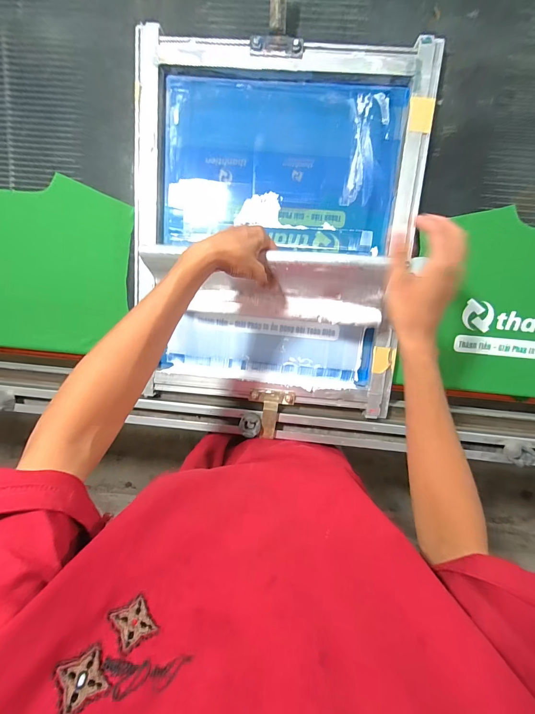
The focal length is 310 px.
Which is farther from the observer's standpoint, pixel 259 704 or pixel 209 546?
pixel 209 546

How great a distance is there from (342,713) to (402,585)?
11.6 cm

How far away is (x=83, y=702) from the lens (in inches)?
7.13

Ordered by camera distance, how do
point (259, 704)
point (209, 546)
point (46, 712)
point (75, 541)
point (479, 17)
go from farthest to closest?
point (479, 17) → point (209, 546) → point (75, 541) → point (259, 704) → point (46, 712)

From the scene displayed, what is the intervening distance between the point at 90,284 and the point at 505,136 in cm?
96.6

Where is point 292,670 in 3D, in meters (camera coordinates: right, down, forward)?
(0.017, 0.211, 0.212)

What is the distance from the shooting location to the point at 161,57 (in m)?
0.509

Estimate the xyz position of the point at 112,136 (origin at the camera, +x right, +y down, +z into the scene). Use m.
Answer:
(-0.276, -0.393, 0.561)

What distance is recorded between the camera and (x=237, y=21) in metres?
0.514

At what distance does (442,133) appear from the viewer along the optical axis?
1.724 feet

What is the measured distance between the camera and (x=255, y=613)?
10.15 inches

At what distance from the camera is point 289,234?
0.556 metres

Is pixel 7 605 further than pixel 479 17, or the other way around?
pixel 479 17

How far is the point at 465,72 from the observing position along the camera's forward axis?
507 mm

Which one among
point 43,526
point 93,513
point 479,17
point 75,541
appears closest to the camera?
point 43,526

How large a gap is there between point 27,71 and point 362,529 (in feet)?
2.958

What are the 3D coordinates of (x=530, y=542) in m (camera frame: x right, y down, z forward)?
(1.181, 0.831, 1.408)

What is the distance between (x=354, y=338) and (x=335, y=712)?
18.62 inches

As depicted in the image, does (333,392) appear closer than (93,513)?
No

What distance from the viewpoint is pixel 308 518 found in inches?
14.35

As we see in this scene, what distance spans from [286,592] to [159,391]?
0.412 metres

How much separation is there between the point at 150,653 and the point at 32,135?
780 mm

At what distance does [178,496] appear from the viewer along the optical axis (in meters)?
0.333
